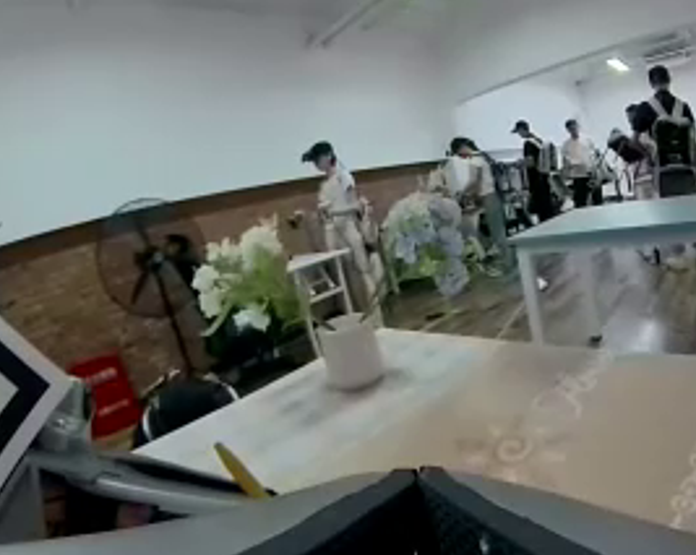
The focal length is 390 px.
Measured from the camera, the spot at pixel (327, 160) is 2.83m away.
Measured from the camera, the spot at pixel (290, 186) is 3.33m away.
Measured from the camera, the spot at pixel (580, 48) is 2.98m away.
Measured from the camera, the spot at pixel (535, 392) is 0.37m away.
Measured from the camera, the spot at pixel (248, 259) is 0.52m away.
Measured from the camera, the spot at pixel (275, 410) is 0.50m away.
Relative to the camera, the spot at pixel (207, 87) sits at a depth of 2.88m.
